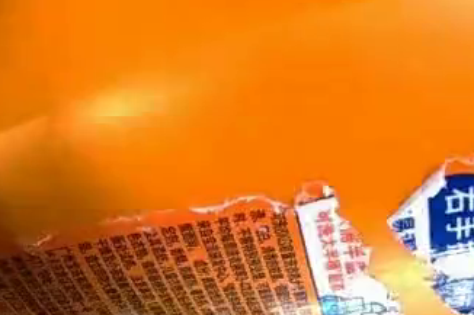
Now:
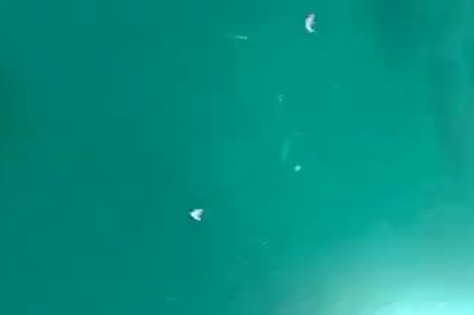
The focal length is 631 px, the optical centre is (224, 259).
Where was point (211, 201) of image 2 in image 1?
out of view
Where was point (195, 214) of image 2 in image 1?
out of view
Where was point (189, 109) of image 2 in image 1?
out of view
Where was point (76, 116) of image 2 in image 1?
out of view
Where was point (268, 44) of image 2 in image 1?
out of view
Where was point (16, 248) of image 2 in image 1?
out of view
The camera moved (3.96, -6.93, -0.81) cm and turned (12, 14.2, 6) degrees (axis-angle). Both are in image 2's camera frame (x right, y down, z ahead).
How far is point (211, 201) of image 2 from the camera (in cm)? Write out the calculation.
In image 1: out of view, so can't triangulate
Depth by eye: about 23.2 cm
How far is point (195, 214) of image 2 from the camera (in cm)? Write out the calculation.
In image 1: out of view, so can't triangulate
Depth by eye: about 23.1 cm
